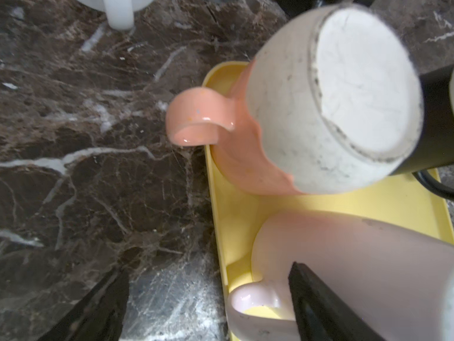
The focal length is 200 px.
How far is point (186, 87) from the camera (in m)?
0.165
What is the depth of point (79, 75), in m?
0.142
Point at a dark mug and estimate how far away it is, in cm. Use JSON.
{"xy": [297, 0], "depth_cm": 19.5}
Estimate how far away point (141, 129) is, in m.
0.149
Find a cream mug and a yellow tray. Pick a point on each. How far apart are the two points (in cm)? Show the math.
Cream mug: at (315, 125), depth ≈ 7.6 cm
Yellow tray: at (397, 201), depth ≈ 21.4 cm
Difference in the image plane ≈ 17.2 cm
Depth difference = 21.4 − 7.6 = 13.8 cm
Straight-line distance = √(difference in the image plane² + depth difference²) = √(17.2² + 13.8²) = 22.1 cm
